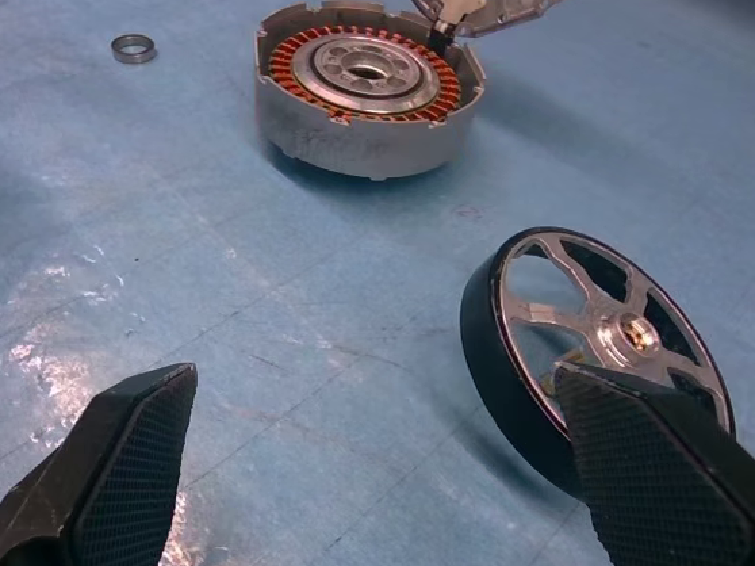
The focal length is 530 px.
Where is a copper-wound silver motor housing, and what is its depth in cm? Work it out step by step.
Position in the image: (359, 142)
Edge pixels: (255, 67), (473, 111)
Size in the image = √((473 - 255)² + (111 - 67)²) = 222 px
Real size ≈ 9.0 cm
Depth = focal length · real size / size in the image = 530 · 9.0 / 222 = 21.5 cm
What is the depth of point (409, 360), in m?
0.175
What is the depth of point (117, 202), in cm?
20.1
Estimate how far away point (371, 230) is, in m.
0.209
